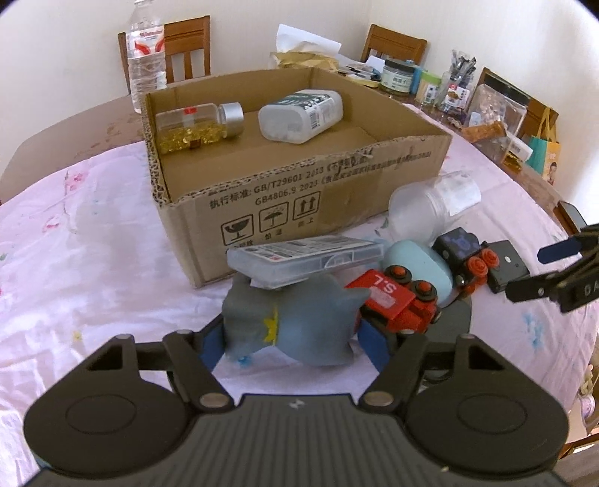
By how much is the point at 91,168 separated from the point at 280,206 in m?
0.271

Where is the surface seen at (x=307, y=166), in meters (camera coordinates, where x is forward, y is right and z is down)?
(0.156, 0.006, -0.049)

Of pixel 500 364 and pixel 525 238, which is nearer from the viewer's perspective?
pixel 500 364

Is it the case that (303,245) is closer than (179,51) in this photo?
Yes

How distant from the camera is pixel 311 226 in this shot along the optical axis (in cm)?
20.1

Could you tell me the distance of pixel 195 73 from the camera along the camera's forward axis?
97.4 cm

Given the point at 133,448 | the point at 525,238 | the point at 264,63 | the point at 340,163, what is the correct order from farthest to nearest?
the point at 264,63
the point at 525,238
the point at 340,163
the point at 133,448

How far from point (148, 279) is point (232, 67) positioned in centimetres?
129.4

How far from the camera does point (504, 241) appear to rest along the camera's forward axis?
237 mm

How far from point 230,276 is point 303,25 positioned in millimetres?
1472

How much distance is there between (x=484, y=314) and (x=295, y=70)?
383mm

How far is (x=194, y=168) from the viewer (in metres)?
0.244

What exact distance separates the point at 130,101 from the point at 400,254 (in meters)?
0.560

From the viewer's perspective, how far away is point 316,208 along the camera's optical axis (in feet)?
0.620

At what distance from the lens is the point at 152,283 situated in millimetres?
180

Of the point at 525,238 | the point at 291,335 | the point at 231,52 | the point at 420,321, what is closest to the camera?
the point at 291,335

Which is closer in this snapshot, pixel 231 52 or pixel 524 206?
pixel 524 206

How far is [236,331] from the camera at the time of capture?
12.6cm

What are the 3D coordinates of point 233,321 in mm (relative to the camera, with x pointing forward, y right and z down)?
(127, -30, 33)

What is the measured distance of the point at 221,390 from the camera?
63mm

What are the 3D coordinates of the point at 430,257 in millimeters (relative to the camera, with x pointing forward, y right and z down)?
(194, 102, 5)

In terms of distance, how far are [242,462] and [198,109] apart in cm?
29.3

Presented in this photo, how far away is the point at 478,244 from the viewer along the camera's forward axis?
0.655 ft
